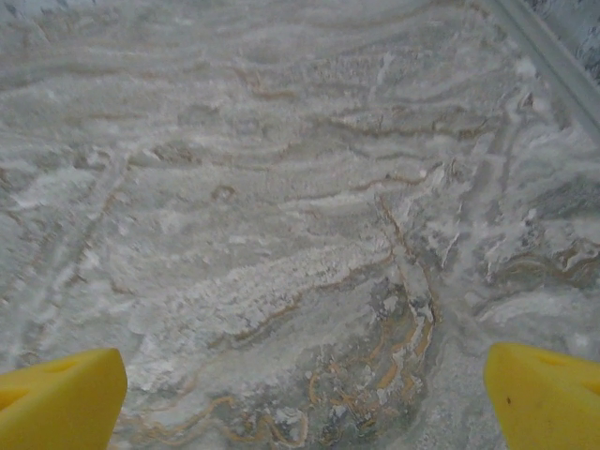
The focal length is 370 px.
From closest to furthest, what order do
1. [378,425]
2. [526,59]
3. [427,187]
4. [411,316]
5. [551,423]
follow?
[551,423] → [378,425] → [411,316] → [427,187] → [526,59]

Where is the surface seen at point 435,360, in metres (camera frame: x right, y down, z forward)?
(0.062, 0.063, 0.169)

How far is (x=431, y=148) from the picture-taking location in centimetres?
23.0

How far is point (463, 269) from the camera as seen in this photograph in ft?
0.620

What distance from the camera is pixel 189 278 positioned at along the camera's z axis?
0.202m

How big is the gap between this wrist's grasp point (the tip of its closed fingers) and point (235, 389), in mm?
93

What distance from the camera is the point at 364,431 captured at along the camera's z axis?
157 mm

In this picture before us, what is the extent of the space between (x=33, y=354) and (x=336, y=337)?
157mm

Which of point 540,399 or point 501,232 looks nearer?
point 540,399

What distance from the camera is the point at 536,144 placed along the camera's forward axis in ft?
0.729

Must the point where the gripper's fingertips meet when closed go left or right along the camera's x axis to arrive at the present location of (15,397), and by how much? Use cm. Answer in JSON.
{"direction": "left", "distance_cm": 5.7}

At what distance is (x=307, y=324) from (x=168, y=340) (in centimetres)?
7.2

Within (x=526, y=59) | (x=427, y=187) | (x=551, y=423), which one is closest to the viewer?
(x=551, y=423)

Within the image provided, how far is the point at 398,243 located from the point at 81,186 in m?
0.208

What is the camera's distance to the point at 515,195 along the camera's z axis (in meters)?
0.207

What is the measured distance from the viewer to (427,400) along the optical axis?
6.33 inches

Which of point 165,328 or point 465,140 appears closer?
point 165,328

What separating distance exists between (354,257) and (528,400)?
12.4 cm

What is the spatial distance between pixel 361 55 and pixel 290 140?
0.098 meters

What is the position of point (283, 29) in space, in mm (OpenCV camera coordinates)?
(-15, -165, 307)

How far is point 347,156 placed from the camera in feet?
0.766

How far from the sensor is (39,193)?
243mm

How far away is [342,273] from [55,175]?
0.208 m

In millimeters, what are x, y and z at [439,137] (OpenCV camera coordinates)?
(88, -56, 234)

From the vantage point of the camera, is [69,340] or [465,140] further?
[465,140]

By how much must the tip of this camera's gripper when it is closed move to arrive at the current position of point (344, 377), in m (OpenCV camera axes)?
(0.019, 0.035, 0.076)

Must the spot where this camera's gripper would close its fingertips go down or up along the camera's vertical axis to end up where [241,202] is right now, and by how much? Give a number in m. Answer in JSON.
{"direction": "up", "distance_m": 0.049}
